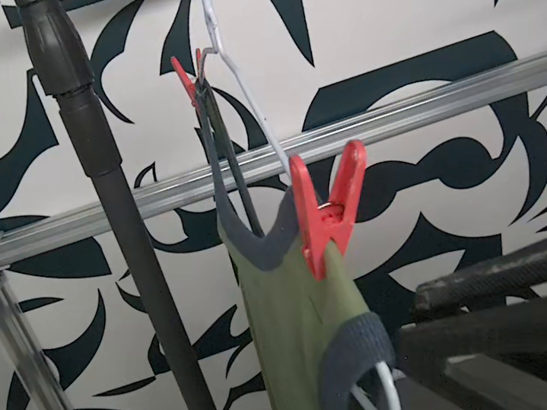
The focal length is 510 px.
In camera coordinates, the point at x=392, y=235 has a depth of 30.2 inches.
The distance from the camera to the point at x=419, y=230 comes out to 30.4 inches.
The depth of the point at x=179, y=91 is 23.9 inches.
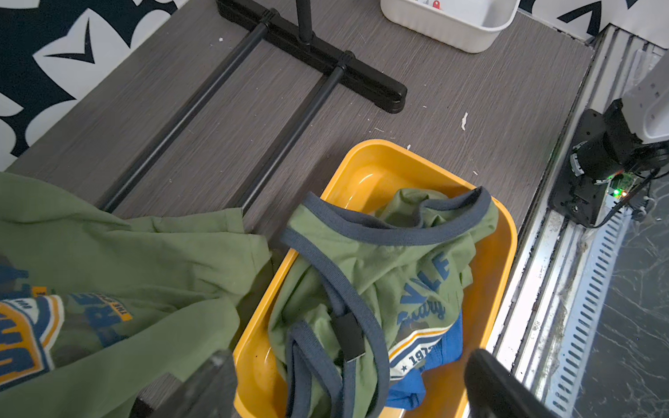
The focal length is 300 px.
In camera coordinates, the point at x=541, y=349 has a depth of 15.8 inches.
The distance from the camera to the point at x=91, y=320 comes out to 9.8 inches.
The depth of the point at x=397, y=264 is 12.4 inches.
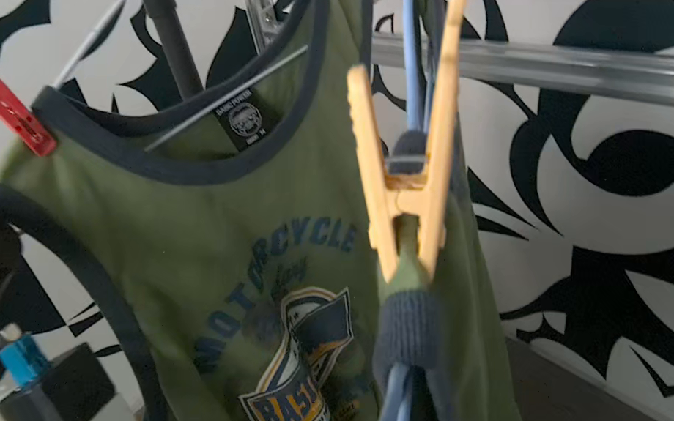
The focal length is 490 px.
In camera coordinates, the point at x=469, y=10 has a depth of 21.2 inches.
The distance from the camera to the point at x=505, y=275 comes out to 28.8 inches.
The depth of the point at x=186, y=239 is 13.9 inches.
